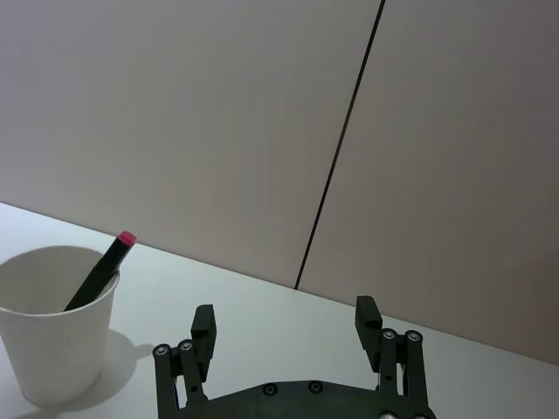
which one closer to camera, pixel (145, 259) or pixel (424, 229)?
Pixel (424, 229).

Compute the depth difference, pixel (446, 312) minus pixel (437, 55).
11.4 cm.

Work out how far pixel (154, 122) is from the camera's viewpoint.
42.8 cm.

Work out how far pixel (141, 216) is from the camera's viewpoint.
49.1 cm.

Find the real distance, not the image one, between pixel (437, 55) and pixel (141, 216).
41.6 cm.

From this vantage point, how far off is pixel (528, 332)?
43.2 cm.

